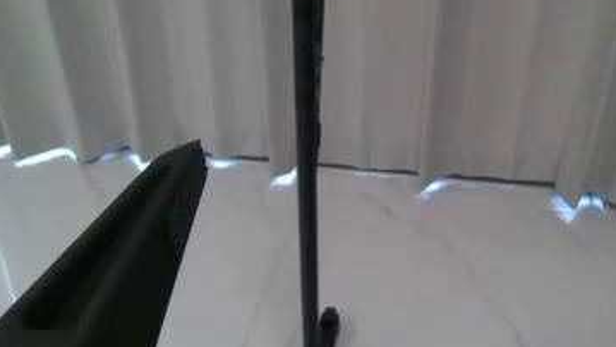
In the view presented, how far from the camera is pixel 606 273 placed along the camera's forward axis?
116.2cm

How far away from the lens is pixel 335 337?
3.447ft

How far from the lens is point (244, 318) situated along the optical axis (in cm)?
109.1

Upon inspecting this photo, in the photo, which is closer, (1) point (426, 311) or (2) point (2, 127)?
(1) point (426, 311)

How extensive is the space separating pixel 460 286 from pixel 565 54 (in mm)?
591

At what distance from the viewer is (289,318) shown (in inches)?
43.13

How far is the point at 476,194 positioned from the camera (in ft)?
4.574

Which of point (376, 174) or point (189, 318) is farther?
point (376, 174)

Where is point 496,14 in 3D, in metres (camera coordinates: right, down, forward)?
(0.427, -0.360, 1.230)

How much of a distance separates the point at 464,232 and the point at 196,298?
0.609m

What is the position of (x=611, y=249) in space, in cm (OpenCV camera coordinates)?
(69.7, 17.6, 121.6)

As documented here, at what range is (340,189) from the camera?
142.8 centimetres

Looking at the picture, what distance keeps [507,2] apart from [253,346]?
0.897 metres

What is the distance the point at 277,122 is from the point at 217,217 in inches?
10.87

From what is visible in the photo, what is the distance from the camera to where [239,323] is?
1078 mm

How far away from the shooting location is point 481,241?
4.139 ft

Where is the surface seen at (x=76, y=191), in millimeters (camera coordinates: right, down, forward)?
(-549, 43, 1417)

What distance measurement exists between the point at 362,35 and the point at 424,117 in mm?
245

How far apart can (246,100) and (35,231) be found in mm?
559

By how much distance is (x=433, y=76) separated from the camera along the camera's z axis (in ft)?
4.163
